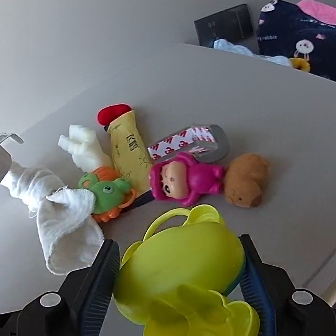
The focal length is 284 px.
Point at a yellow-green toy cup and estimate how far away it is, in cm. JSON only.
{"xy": [183, 292], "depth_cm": 8.6}
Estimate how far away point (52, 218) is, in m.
0.25
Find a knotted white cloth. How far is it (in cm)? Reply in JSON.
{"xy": [64, 213], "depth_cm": 25.3}
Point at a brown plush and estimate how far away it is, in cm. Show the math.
Location: (245, 180)
Edges: (239, 206), (252, 153)
Span in the image = sqrt((252 - 239)^2 + (206 - 153)^2) = 55 px
Real span ≈ 4.5 cm
Depth = focal length * real span / span in the image = 284 * 4.5 / 55 = 23.2 cm
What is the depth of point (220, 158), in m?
0.24
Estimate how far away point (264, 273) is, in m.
0.09
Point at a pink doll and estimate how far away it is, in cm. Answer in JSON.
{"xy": [177, 182], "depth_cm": 22.8}
